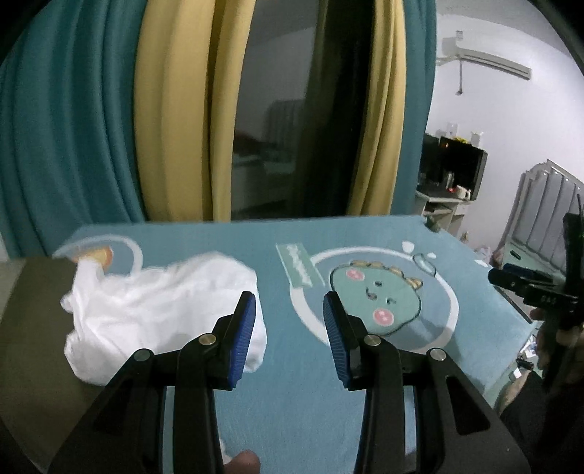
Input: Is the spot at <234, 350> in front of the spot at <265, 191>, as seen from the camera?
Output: yes
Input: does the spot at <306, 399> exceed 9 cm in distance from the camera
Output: yes
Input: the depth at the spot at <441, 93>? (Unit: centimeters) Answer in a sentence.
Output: It's 142.0 cm away.
